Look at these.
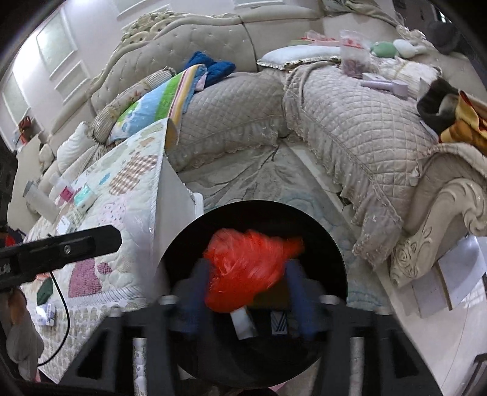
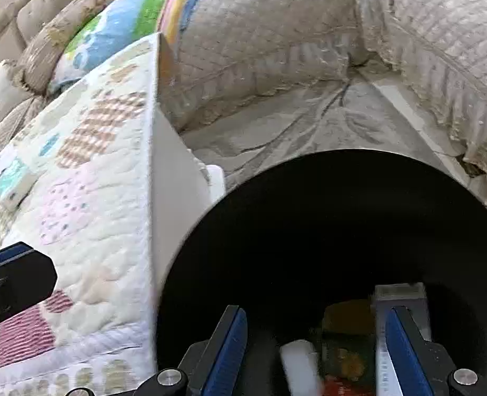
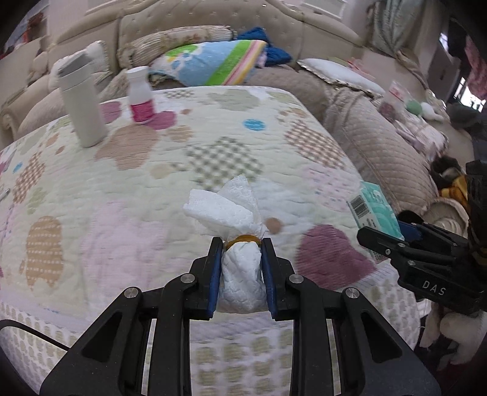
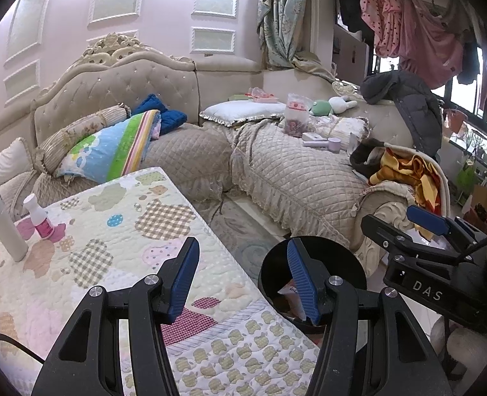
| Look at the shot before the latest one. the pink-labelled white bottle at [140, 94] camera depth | 25.2 cm |
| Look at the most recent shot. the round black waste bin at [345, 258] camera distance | 34.9 cm |
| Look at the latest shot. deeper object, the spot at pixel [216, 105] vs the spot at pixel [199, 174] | the spot at pixel [216, 105] |
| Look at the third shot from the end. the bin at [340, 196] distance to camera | 21.2 cm |
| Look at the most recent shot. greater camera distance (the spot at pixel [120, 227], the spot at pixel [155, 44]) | the spot at pixel [155, 44] |
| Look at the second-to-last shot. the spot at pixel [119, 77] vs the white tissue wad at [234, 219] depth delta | 58.6 cm |
